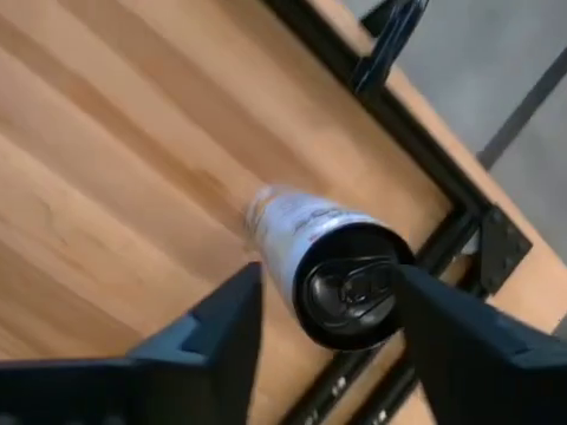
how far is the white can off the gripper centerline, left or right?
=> 2 millimeters to the left
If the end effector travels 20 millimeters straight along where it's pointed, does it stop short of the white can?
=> yes
